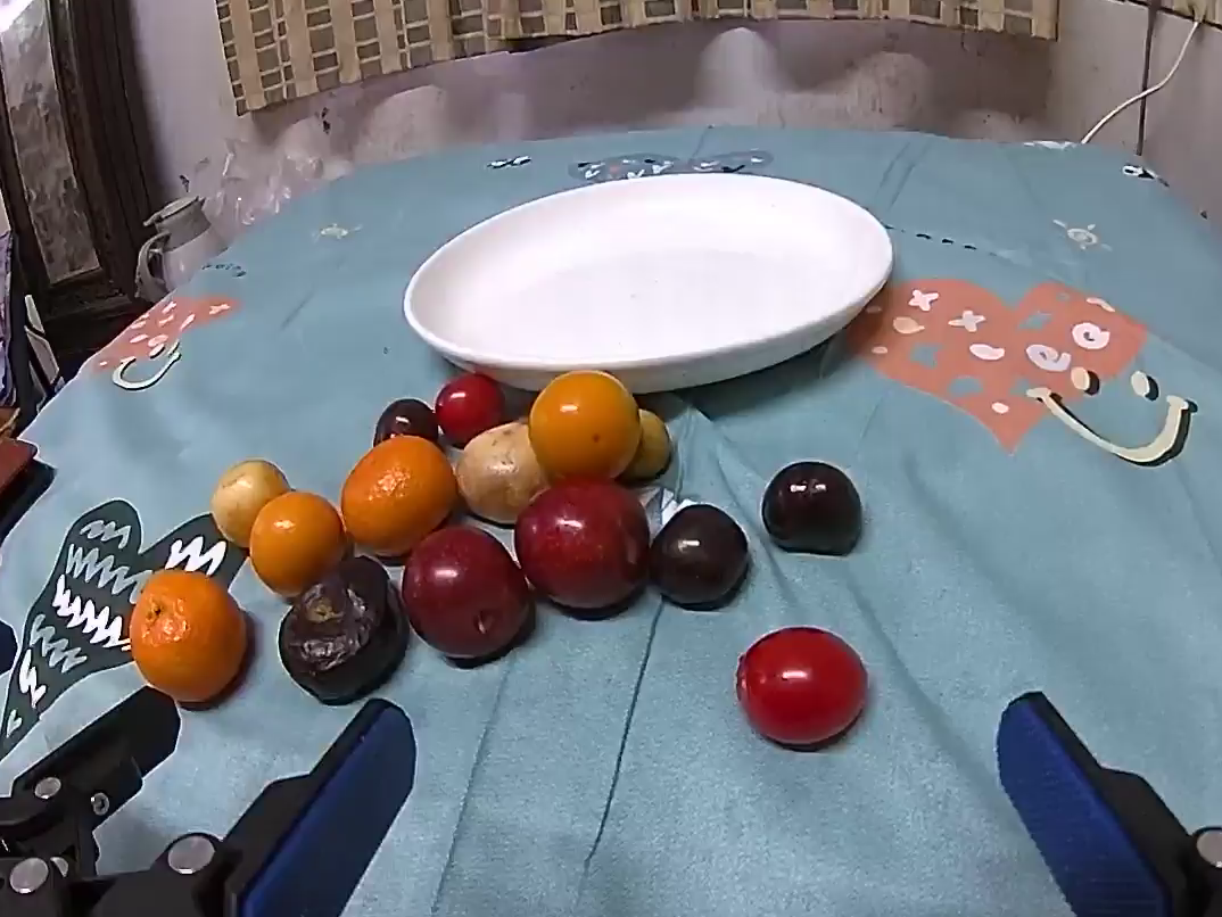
- nearer the camera? the white oval plate near (652, 281) or the dark purple fruit near (343, 635)
- The dark purple fruit.
- Does the red fruit near (583, 533) fit in 9cm of space side to side? Return a boolean.
- True
- The small red tomato near (798, 676) or the red fruit near (583, 533), which one's closer?
- The small red tomato.
- Let's figure out how wide the small red tomato near (798, 676) is. A rough figure will do.
- Roughly 3cm.
- need distance the small red tomato near (798, 676) to the red fruit near (583, 533)
A rough figure will do.
- Roughly 7cm.
